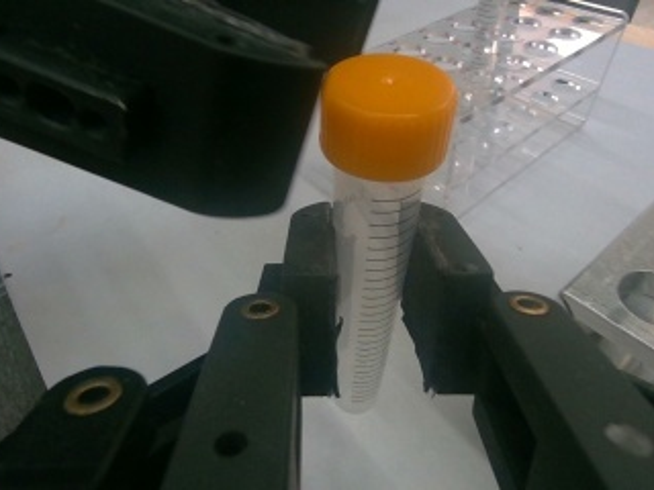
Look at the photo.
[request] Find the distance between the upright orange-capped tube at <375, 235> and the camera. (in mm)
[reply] 73 mm
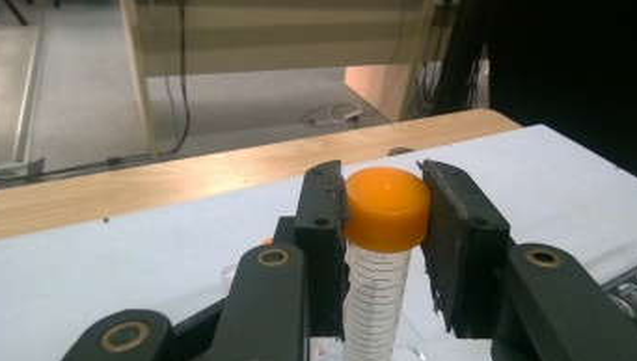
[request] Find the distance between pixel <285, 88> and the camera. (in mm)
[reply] 2299 mm
